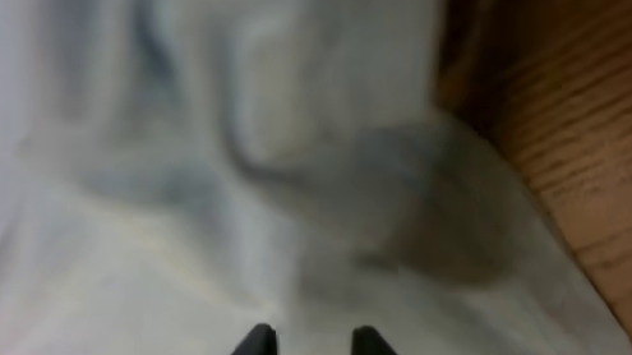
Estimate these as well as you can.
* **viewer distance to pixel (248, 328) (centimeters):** 14
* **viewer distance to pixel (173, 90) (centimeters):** 10
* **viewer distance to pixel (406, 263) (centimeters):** 11
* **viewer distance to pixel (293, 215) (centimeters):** 11
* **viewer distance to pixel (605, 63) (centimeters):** 7
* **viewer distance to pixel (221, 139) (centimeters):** 10
